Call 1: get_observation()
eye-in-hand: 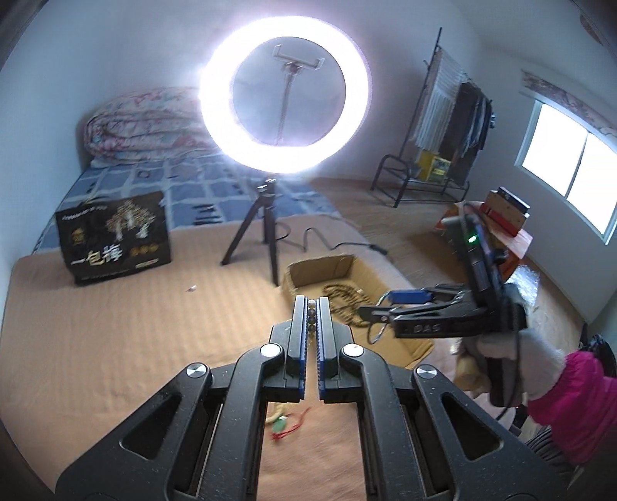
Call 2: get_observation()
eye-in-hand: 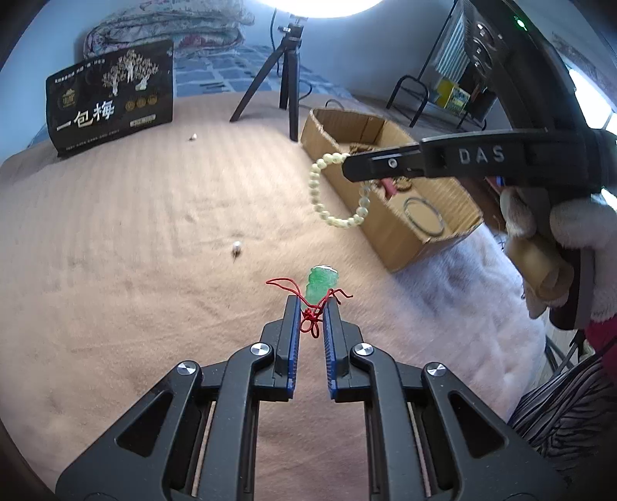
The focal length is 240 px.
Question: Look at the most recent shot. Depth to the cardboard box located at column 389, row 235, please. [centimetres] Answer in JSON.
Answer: {"result_cm": 22.7}

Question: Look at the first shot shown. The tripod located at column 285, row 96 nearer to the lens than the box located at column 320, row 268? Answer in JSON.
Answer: {"result": true}

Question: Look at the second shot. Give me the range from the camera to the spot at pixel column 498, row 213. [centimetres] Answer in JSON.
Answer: {"result_cm": 118.9}

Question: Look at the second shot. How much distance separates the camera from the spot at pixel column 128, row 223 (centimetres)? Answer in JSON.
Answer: {"result_cm": 19.4}

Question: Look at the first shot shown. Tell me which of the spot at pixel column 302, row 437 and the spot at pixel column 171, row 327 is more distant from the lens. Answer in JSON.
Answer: {"result": "spot at pixel column 171, row 327"}

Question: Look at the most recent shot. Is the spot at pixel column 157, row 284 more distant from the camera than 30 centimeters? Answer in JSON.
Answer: {"result": false}

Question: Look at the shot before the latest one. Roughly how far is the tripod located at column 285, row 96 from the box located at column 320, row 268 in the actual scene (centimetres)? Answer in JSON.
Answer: {"result_cm": 31.7}

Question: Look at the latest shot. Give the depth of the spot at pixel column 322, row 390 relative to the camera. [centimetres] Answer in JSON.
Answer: {"result_cm": 15.9}

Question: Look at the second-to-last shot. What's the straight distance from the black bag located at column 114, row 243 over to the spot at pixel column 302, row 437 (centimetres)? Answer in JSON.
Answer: {"result_cm": 43.4}

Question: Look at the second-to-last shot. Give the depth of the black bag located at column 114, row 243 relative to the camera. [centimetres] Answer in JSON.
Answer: {"result_cm": 32.0}

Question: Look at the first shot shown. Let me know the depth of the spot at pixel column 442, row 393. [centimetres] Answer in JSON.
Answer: {"result_cm": 5.3}

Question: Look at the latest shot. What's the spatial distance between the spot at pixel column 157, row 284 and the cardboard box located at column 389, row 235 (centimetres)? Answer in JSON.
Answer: {"result_cm": 22.2}

